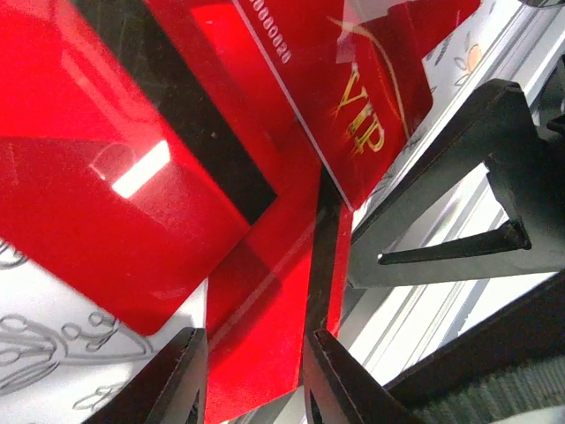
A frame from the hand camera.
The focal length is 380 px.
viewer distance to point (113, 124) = 2.7 inches
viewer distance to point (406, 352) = 6.6 inches
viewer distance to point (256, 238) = 4.0 inches
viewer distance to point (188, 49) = 2.9 inches
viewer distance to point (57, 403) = 2.9 inches
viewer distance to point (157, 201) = 3.1 inches
